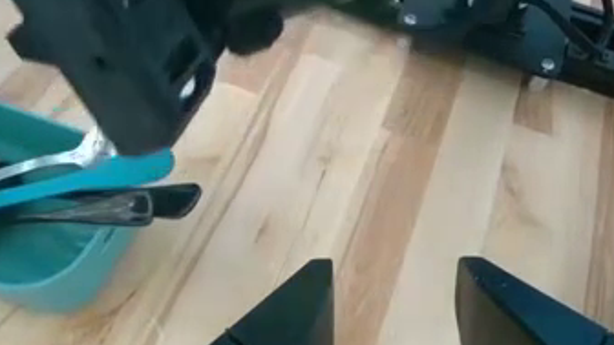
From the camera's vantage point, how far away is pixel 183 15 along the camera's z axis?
0.166 meters

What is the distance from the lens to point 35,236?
0.346 meters

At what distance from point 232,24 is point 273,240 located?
0.585 feet

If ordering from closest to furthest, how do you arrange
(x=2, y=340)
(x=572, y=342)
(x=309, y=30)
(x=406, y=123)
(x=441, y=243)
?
(x=572, y=342), (x=2, y=340), (x=441, y=243), (x=406, y=123), (x=309, y=30)

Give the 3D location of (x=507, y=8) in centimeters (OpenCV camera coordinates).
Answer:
(14.8, -12.1, 42.8)

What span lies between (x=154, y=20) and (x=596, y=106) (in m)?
0.381

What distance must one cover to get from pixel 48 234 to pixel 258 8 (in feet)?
0.707

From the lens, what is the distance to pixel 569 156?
40.6 centimetres

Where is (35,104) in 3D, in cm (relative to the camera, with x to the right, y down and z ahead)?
(-17.9, -4.5, 40.5)

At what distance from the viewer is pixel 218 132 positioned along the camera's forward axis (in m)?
0.401

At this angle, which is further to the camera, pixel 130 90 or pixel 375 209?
pixel 375 209

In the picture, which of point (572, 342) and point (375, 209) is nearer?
point (572, 342)

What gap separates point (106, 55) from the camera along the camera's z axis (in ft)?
0.472

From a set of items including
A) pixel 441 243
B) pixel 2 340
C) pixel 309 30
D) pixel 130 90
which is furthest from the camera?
pixel 309 30

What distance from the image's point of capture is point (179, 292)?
13.25 inches

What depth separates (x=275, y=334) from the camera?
0.243 ft

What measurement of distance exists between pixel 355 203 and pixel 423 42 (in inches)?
6.28

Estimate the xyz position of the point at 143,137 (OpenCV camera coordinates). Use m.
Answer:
(-0.042, -0.009, 0.156)

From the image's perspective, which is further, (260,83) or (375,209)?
(260,83)

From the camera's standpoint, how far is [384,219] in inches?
14.56

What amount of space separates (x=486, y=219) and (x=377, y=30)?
0.180m

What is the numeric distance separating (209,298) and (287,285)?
255mm

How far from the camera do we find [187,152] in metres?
0.391
